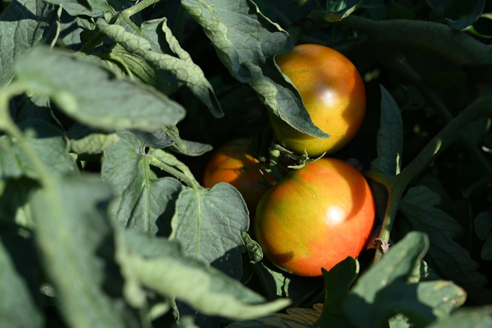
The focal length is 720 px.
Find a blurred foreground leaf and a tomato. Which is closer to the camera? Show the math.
Blurred foreground leaf: pixel (189, 278), depth ≈ 29.7 cm
Tomato: pixel (315, 217), depth ≈ 41.2 cm
Depths: 29.7 < 41.2
Answer: blurred foreground leaf
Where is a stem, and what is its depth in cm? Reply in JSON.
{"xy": [390, 206], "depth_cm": 42.0}
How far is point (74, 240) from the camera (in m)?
0.28
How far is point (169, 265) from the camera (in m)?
0.29
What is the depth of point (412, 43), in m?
0.46
